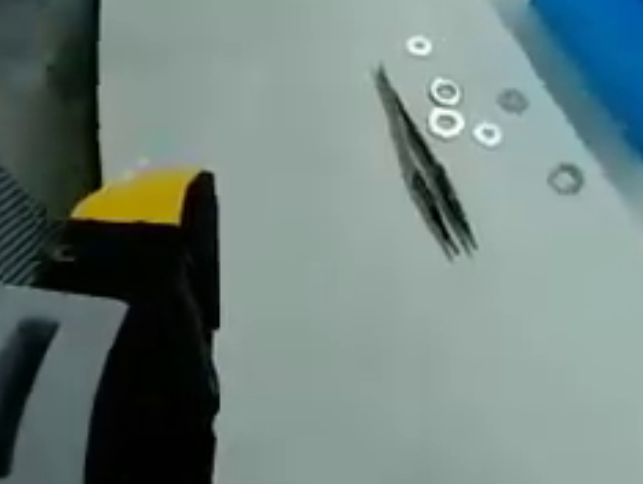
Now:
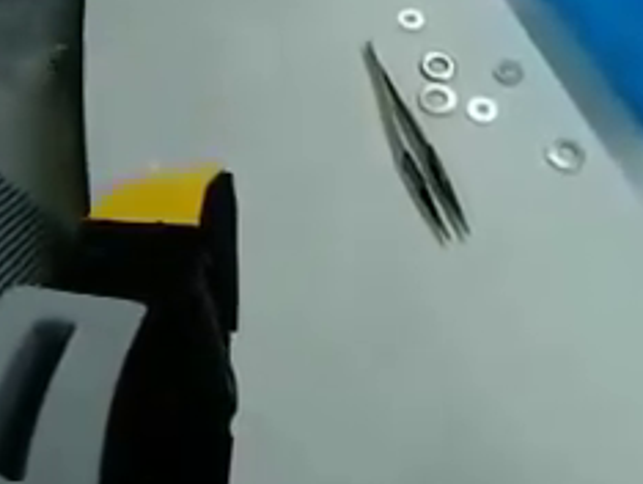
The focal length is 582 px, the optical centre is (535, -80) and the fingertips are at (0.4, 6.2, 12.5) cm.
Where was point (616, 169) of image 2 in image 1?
[615, 194]
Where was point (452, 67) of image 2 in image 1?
[458, 93]
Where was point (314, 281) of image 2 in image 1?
[326, 295]
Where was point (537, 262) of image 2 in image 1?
[541, 279]
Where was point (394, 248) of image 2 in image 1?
[402, 264]
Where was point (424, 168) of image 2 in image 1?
[434, 188]
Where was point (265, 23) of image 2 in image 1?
[276, 46]
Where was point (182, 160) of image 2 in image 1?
[168, 163]
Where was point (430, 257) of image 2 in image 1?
[438, 272]
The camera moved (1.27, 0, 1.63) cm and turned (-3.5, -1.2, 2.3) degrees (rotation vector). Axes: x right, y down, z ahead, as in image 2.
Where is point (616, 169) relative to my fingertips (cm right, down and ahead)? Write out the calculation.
Match in image 1: (615, 194)
Lens distortion: too large to triangulate
Depth by eye ≈ 28.0 cm
Right of the camera ≈ 4.2 cm
Down from the camera ≈ 12.9 cm
From the fingertips = (right, down, depth) - fingertips = (4.2, 12.9, 28.0) - (0.4, 6.2, 12.5) = (3.8, 6.7, 15.5) cm
Between the fingers? no
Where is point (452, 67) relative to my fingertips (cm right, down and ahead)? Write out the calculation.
Match in image 1: (458, 93)
Lens distortion: small
Without the rotation = (458, 93) rotated by (3.5, 1.2, -2.3) degrees = (478, 57)
Shift in x = 478 - 452 = 26 px
Pixels from centre = 478 - 535 = -57 px
Depth = (focal length · move right - pixels from centre · move ahead) / shift = (582 · 1.27 - (-57) · 1.63) / 26 = (739.14 - (-92.91)) / 26 = 832.05 / 26 = 32.0 cm
Right of the camera ≈ -4.7 cm
Down from the camera ≈ 8.3 cm
From the fingertips = (right, down, depth) - fingertips = (-4.7, 8.3, 32.0) - (0.4, 6.2, 12.5) = (-5.1, 2.1, 19.5) cm
Between the fingers? no
